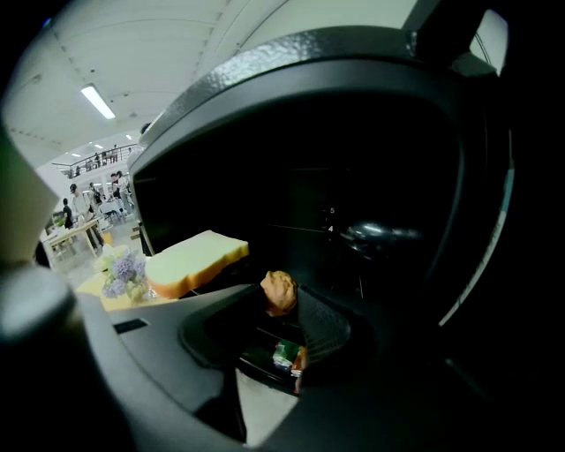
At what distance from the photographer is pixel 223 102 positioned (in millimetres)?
47

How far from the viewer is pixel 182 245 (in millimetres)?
183

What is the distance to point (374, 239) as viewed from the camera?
76 mm

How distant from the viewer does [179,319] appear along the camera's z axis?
0.042 metres

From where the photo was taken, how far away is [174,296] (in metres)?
0.110

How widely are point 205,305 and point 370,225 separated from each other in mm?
110

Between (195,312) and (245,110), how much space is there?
0.312 ft

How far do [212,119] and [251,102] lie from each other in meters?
0.024

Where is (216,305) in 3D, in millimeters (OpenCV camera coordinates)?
(-34, 44, 60)

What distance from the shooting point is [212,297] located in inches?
2.58

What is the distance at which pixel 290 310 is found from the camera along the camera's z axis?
93 mm

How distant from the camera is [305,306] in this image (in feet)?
0.280

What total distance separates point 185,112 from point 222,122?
3.3cm

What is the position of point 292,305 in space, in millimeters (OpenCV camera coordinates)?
(9, 66, 94)

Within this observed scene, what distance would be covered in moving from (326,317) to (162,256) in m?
0.216

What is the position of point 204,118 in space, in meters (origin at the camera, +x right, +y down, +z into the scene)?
(-0.041, -0.055, 0.054)

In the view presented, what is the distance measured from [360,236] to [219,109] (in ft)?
0.361

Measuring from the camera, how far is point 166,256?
15.2 centimetres
